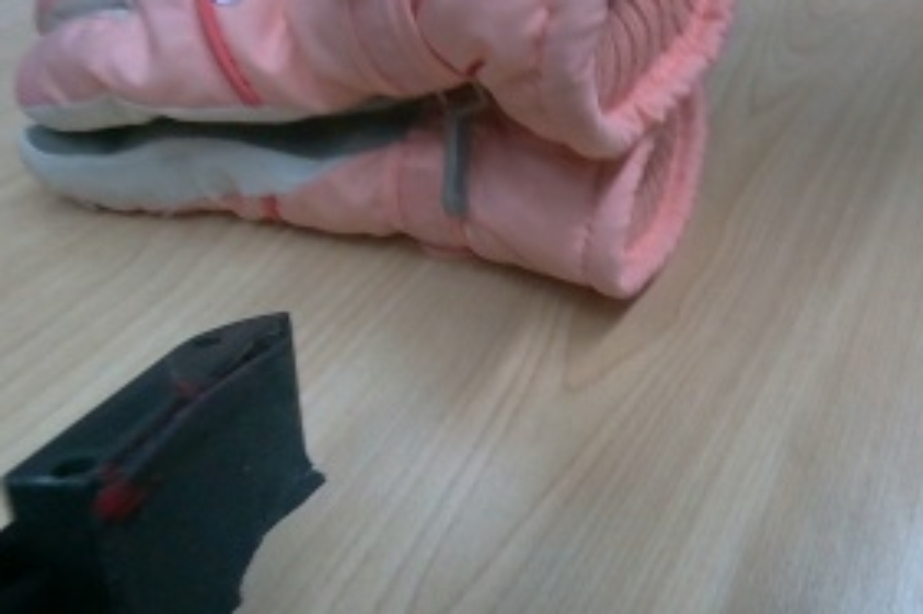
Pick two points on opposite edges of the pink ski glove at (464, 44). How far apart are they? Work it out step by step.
True size ≈ 16.9 cm
Opposite edges: (37, 44), (717, 44)
Apparent size = 717 − 37 = 680 px
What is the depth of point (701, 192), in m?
0.208
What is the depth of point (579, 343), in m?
0.170
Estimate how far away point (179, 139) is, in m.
0.191
